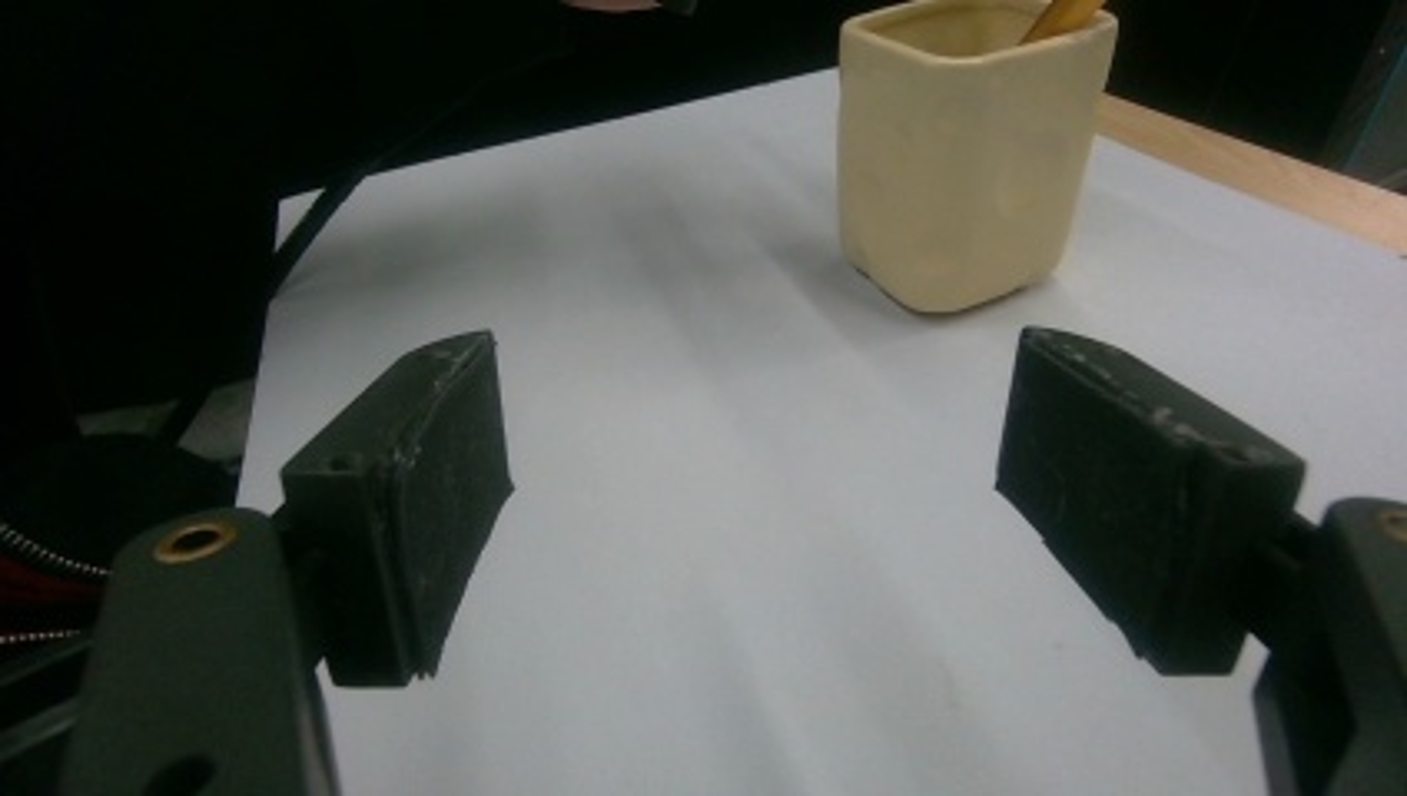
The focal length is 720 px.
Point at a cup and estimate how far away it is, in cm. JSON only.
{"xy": [963, 150], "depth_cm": 26.4}
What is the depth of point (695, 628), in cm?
21.6
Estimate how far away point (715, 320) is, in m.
0.338
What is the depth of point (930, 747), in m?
0.182
